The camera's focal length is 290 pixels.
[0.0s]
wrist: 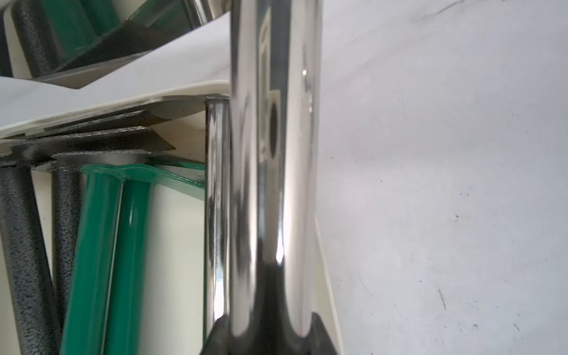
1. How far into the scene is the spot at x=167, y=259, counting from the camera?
Looks like 23.8 cm.
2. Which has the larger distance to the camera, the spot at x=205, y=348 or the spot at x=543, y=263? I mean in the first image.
The farther one is the spot at x=543, y=263.
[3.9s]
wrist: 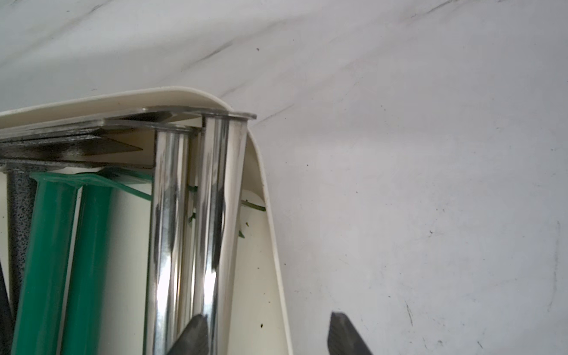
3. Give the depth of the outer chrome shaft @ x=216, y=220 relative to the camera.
That's 14.8 cm.
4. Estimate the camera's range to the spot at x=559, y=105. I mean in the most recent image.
24.0 cm from the camera.
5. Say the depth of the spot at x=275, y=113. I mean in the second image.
Depth: 24.2 cm.
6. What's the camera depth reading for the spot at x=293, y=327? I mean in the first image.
Around 6.9 cm.
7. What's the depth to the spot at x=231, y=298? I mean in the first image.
Somewhere near 7.2 cm.
